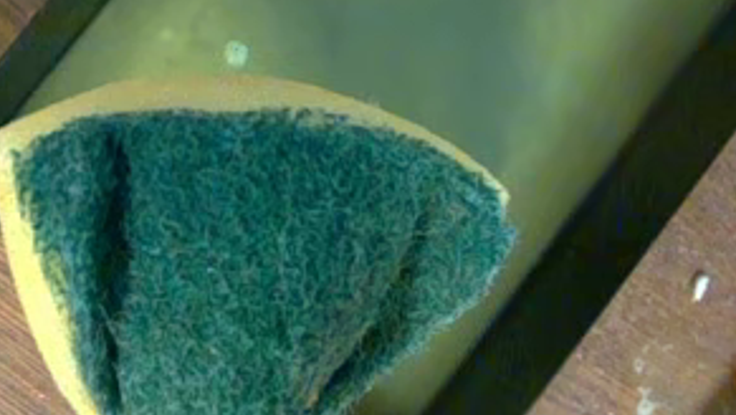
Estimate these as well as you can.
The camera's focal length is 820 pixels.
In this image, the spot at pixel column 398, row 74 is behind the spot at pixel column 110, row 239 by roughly 21 cm.
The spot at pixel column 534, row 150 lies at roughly 30 cm from the camera.
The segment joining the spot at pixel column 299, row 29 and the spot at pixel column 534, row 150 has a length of 9 cm.
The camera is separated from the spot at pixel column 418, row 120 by 29 cm.
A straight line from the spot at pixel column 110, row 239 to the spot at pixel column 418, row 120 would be 22 cm long.
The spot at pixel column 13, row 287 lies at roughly 25 cm from the camera.
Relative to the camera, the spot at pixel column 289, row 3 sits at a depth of 27 cm.
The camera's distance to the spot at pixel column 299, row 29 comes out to 28 cm.
